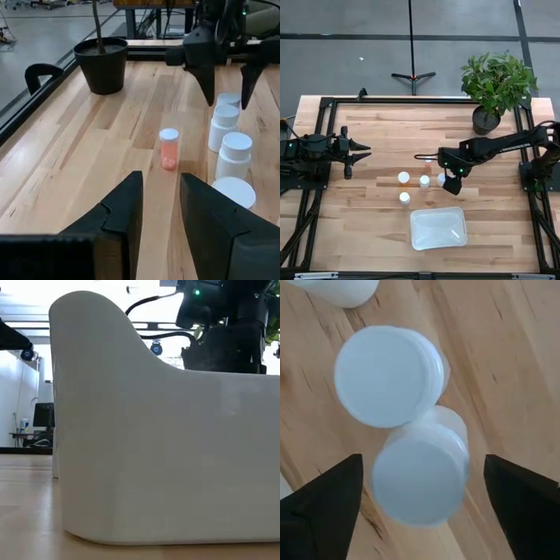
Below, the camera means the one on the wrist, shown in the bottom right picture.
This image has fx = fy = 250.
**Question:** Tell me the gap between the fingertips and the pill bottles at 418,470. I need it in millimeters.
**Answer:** 19 millimeters

